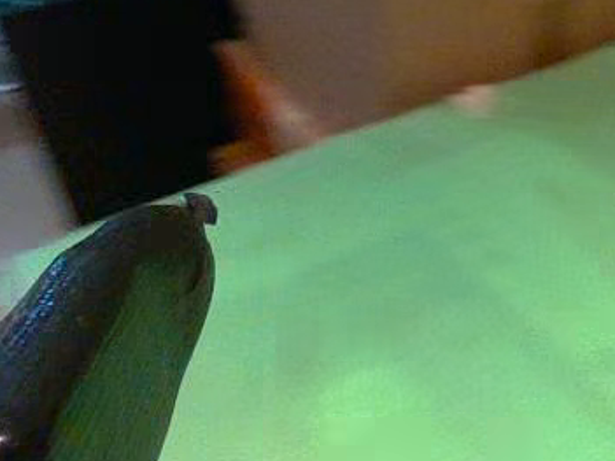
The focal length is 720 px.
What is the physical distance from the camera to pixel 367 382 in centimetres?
34.0

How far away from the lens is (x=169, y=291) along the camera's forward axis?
0.087 meters

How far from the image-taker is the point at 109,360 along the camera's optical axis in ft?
0.234

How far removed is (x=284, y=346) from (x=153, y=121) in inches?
22.64

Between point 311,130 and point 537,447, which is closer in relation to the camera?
point 537,447

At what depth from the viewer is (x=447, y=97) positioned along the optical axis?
0.562 meters

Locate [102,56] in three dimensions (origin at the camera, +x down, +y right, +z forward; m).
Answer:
(-0.201, -0.235, 0.830)

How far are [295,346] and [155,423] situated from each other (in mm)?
282

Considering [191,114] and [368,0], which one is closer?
[368,0]

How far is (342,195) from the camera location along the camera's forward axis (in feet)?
1.509

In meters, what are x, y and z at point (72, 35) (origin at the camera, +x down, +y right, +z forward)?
(-0.220, -0.264, 0.814)

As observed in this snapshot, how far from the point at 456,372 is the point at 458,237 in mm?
100

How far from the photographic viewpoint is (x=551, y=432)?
0.304 metres

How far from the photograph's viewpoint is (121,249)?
0.083m

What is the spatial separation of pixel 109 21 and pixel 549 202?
0.585 m

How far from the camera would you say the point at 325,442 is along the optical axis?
318mm

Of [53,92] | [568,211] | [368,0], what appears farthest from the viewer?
[53,92]

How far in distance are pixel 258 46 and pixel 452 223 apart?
17.31 inches

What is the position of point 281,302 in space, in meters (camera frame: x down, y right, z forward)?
(0.038, -0.013, 0.390)

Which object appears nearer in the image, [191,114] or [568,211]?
[568,211]

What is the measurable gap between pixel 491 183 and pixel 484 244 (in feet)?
0.201

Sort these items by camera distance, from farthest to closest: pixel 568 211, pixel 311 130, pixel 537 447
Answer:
pixel 311 130 > pixel 568 211 > pixel 537 447

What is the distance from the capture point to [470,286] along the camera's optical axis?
1.248ft
